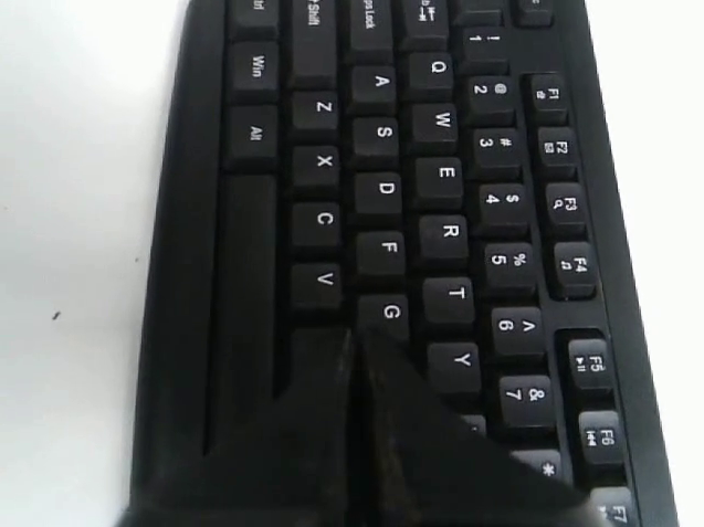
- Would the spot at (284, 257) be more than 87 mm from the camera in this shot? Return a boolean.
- true
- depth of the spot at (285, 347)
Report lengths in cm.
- 15.3 cm
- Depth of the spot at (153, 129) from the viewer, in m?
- 0.188 m
